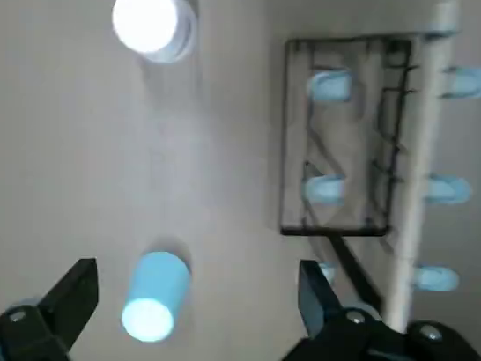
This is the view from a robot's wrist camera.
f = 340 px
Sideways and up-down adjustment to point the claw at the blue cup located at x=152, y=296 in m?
The move is 0.065 m left and 0.128 m down.
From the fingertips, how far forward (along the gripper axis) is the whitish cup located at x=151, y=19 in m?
0.156 m ahead.
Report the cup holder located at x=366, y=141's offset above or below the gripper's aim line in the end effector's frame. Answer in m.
For the arm to point straight at the cup holder located at x=366, y=141, its up/down shift in the end effector's frame is 0.035 m up.
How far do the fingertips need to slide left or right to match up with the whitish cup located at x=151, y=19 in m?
0.052 m left, more or less.
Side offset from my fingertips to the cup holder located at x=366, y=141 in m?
0.175 m right, approximately.
